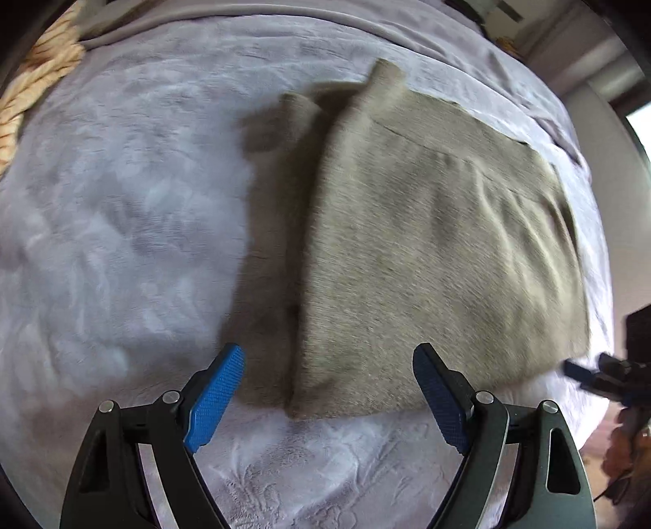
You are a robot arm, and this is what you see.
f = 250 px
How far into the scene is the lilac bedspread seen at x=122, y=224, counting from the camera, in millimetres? 133 mm from the camera.
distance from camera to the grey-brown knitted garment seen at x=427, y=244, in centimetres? Looks like 17.7 cm.
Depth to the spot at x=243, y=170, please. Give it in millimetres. Its depth is about 167 mm.
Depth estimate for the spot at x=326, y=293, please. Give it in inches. It's about 5.8 in away.
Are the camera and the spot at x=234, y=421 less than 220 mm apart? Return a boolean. True
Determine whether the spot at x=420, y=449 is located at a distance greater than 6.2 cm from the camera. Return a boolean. True
